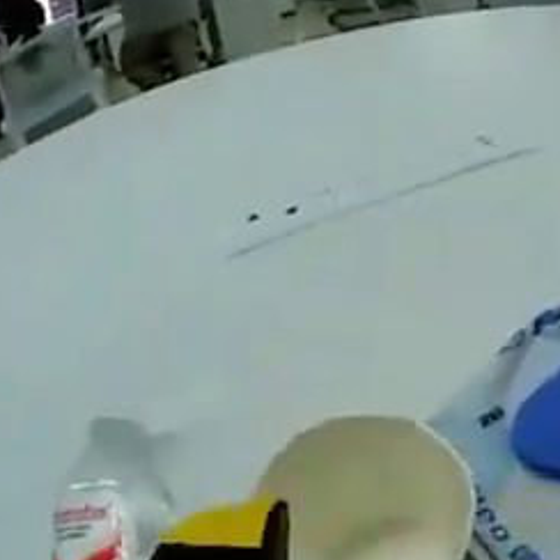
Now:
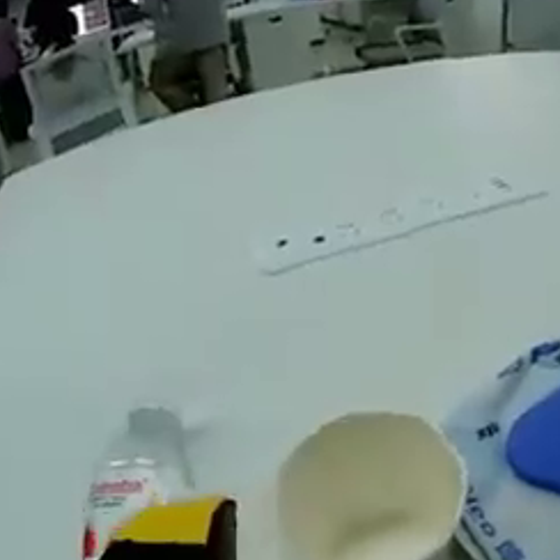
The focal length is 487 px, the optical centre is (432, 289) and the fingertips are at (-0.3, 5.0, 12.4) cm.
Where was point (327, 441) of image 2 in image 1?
[307, 452]
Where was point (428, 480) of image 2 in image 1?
[427, 491]
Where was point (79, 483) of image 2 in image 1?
[46, 508]
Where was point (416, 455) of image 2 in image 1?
[411, 463]
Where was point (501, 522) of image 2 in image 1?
[514, 523]
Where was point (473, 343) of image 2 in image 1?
[468, 316]
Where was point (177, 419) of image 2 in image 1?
[142, 429]
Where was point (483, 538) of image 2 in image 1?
[494, 544]
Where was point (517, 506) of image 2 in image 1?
[530, 503]
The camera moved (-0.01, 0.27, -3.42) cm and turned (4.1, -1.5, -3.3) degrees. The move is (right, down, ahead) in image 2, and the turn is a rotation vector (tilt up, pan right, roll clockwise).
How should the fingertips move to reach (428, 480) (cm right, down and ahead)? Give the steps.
In image 1: (427, 491)
Lens distortion: noticeable, but triangulation still works here
With the camera's turn undone = (427, 491) rotated by (-4.1, 1.5, 3.3) degrees = (427, 533)
Disparity in y = 533 − 480 = 53 px
Pixels from centre = 533 − 289 = 244 px
Depth = (focal length × move down − pixels from centre × move ahead) ÷ disparity = (487 × 0.27 − 244 × (-3.42)) ÷ 53 = (131.49 − (-834.48)) ÷ 53 = 965.97 ÷ 53 = 18.2 cm
Right of the camera ≈ -0.2 cm
Down from the camera ≈ 7.6 cm
From the fingertips = (right, down, depth) − fingertips = (-0.2, 7.6, 18.2) − (-0.3, 5.0, 12.4) = (0.1, 2.6, 5.8) cm
Would closing now pinch that exact spot? no
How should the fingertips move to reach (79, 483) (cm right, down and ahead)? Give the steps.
In image 1: (46, 508)
Lens distortion: too large to triangulate
Depth by eye ≈ 22.7 cm
Right of the camera ≈ -22.1 cm
Down from the camera ≈ 12.2 cm
From the fingertips = (right, down, depth) − fingertips = (-22.1, 12.2, 22.7) − (-0.3, 5.0, 12.4) = (-21.8, 7.2, 10.3) cm
Would closing now pinch that exact spot? no
